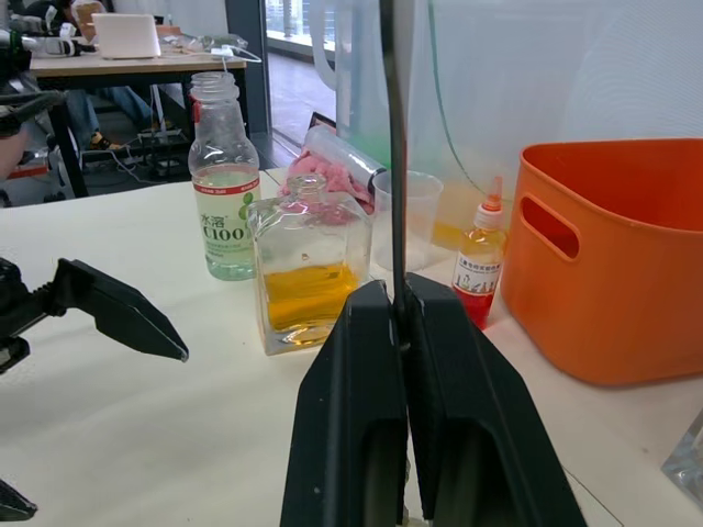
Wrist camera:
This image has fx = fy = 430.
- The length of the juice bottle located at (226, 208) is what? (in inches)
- 7.7 in
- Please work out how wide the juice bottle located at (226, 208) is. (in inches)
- 2.5 in
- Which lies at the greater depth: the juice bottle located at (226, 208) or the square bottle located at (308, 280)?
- the juice bottle
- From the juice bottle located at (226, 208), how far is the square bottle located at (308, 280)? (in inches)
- 4.8 in
